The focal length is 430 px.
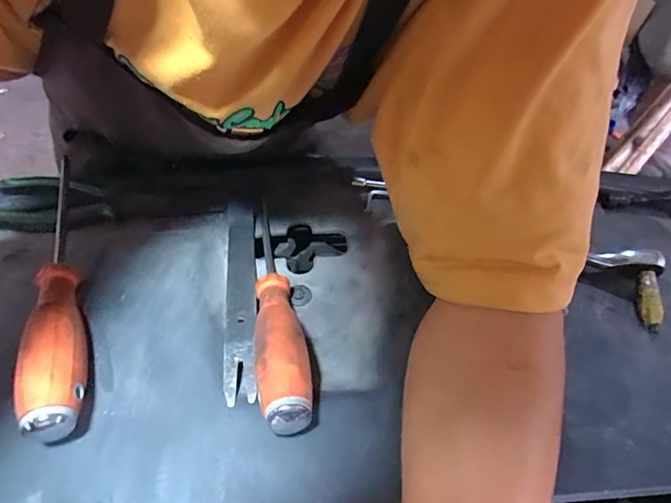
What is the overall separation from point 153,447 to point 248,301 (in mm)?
110

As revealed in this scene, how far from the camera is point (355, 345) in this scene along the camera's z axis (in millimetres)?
308

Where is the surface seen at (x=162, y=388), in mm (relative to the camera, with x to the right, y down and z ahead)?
(-105, 83, 263)

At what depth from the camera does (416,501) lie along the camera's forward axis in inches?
7.72

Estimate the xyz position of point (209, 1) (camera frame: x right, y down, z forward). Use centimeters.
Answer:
(-5.1, -10.1, 17.6)

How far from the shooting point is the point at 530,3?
185 mm

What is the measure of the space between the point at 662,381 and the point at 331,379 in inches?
8.39

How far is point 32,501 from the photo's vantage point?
0.225 m

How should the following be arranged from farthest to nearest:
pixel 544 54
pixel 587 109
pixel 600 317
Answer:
pixel 600 317, pixel 587 109, pixel 544 54

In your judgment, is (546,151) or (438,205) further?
(438,205)

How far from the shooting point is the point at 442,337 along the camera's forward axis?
23.8 cm

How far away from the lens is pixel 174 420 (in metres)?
0.251

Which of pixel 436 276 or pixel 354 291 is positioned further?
pixel 354 291

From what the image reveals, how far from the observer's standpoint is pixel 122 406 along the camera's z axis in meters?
0.256

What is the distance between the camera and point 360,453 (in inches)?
9.46

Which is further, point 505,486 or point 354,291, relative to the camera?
point 354,291

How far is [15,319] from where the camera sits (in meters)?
0.297

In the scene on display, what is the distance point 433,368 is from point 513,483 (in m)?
0.061

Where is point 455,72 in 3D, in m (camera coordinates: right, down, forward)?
(0.057, -0.085, 0.205)

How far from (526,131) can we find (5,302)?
349 mm

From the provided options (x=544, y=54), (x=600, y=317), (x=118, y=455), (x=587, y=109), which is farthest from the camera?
(x=600, y=317)

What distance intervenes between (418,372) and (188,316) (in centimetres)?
15.8
